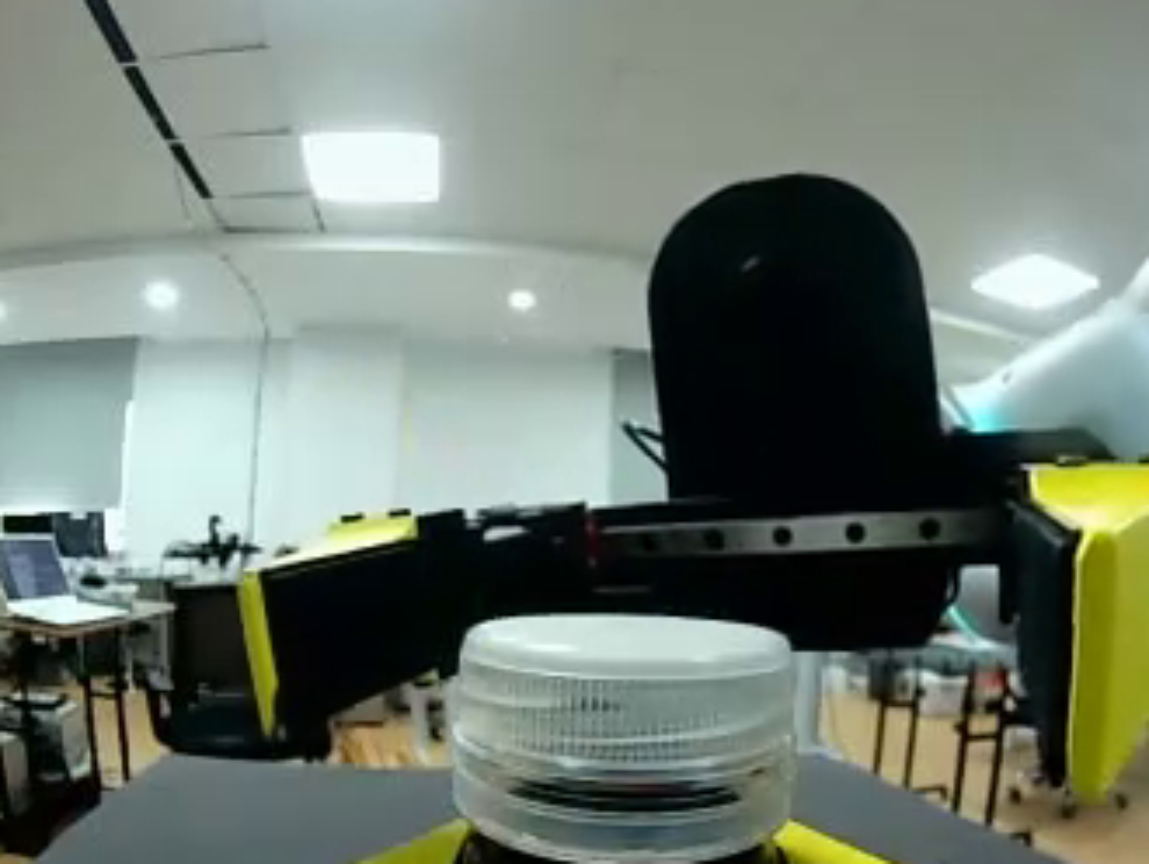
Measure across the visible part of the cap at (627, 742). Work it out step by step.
True size ≈ 4.1 cm
Opposite edges: (450, 742), (792, 742)
Size in the image = 792 − 450 = 342 px
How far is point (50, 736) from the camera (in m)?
1.949
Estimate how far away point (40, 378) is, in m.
3.968
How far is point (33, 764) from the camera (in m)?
1.781
